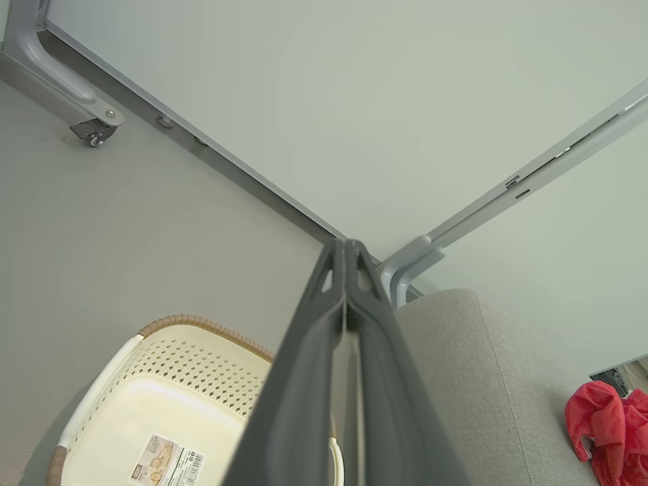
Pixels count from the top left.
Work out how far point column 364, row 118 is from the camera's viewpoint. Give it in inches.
27.0 inches.

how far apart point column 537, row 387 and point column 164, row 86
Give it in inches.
34.7 inches.

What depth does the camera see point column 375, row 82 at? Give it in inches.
25.0 inches.

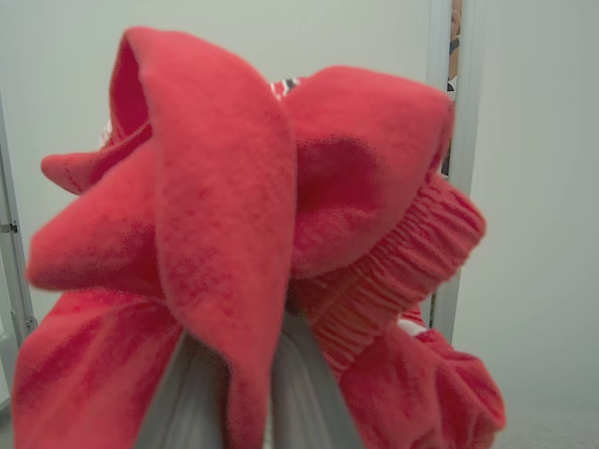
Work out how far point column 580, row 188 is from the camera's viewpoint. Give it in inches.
26.4 inches.

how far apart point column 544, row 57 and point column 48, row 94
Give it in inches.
38.2 inches.

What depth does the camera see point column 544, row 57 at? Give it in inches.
25.3 inches.

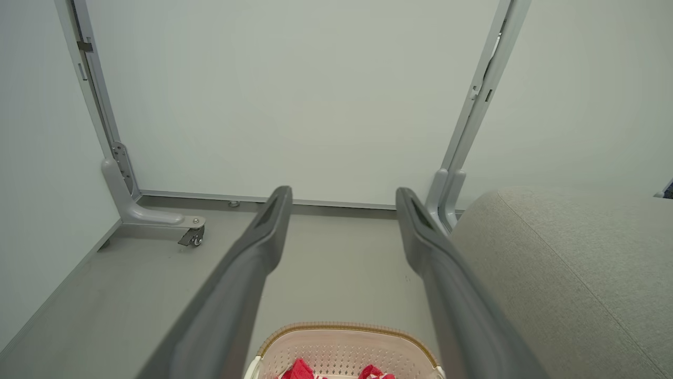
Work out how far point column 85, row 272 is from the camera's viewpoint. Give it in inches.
24.1 inches.

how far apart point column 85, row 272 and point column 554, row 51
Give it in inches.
52.8 inches.

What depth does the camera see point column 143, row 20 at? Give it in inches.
21.8 inches.

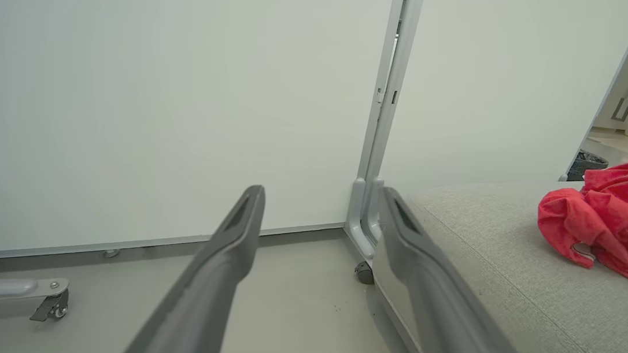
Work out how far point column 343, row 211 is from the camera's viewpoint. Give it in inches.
34.8 inches.

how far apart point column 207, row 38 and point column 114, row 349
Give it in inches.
25.4 inches.

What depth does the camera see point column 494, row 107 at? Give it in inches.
35.1 inches.

